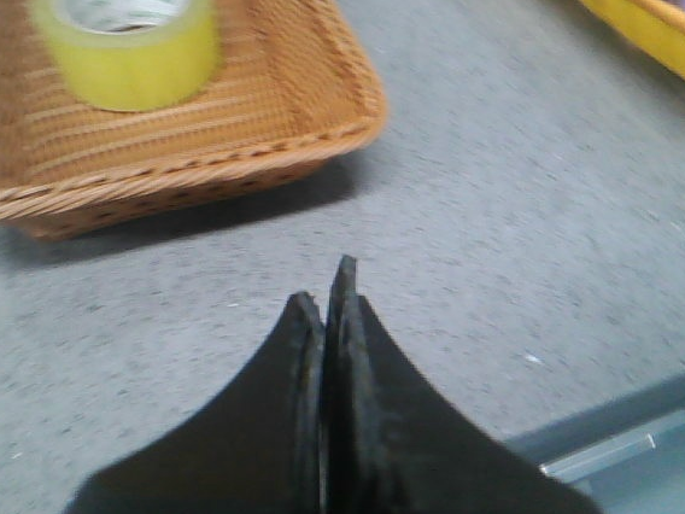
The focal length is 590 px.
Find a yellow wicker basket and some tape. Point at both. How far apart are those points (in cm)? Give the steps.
Yellow wicker basket: at (659, 27), depth ~ 40.3 cm
Tape: at (124, 18), depth ~ 43.0 cm
Difference in the image plane ~ 37.1 cm
Depth difference = 43.0 - 40.3 = 2.7 cm
Total distance = sqrt(difference in the image plane**2 + depth difference**2) = sqrt(37.1**2 + 2.7**2) = 37.2 cm
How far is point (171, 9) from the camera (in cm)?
41.8
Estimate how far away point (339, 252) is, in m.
0.343
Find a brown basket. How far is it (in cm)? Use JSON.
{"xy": [45, 163], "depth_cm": 36.4}
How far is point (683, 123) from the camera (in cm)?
42.0
